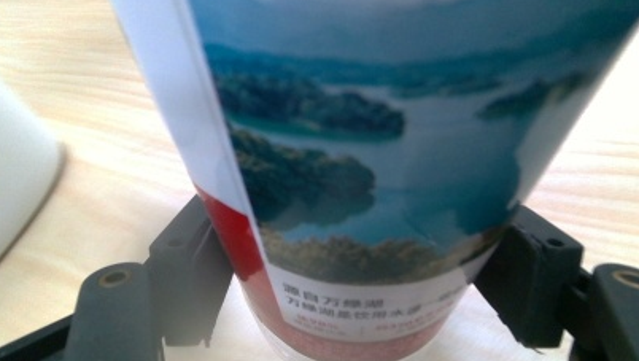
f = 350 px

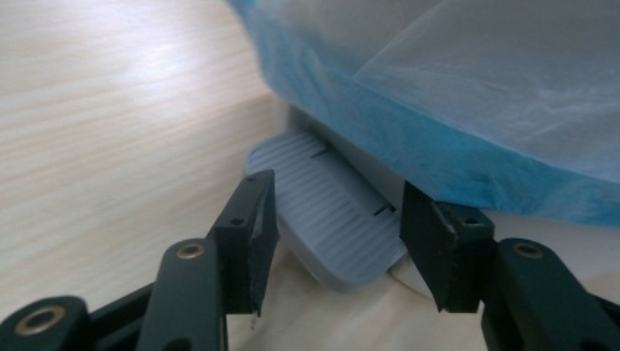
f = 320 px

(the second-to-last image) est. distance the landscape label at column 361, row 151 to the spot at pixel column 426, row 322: 5 cm
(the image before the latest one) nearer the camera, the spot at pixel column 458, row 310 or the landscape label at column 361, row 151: the landscape label at column 361, row 151
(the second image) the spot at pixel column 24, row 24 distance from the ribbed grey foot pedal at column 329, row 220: 22 cm
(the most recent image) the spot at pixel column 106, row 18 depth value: 21 cm
